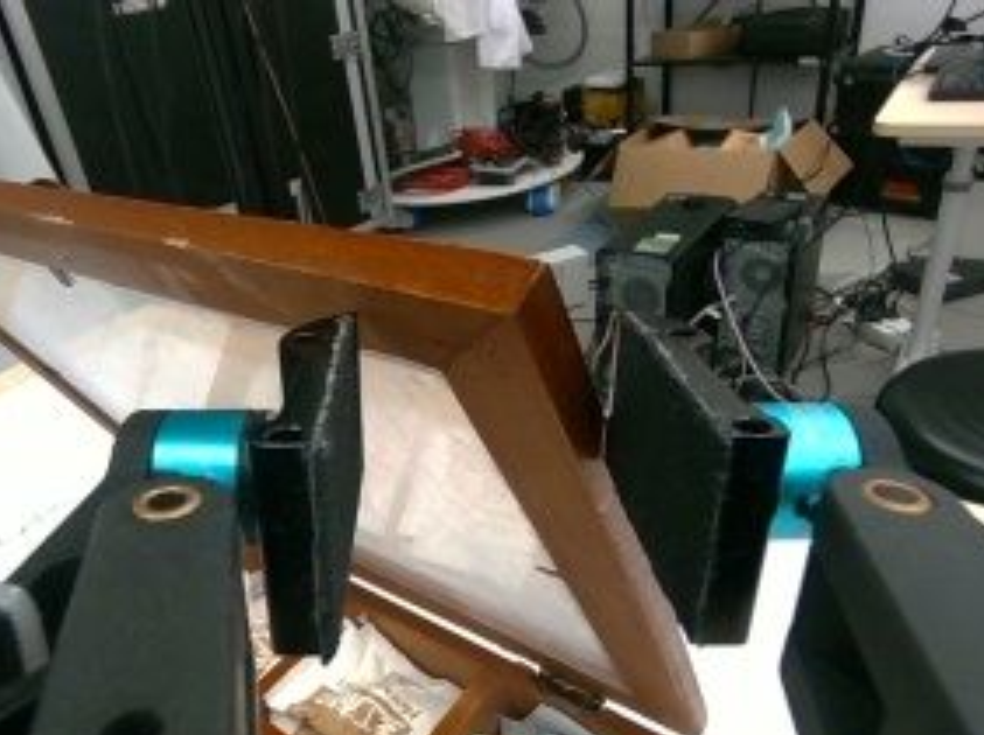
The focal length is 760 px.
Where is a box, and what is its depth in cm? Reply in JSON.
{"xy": [691, 155], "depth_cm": 228.6}
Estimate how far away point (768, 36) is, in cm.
252.8
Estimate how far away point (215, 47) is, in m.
1.96
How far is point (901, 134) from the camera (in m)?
1.05
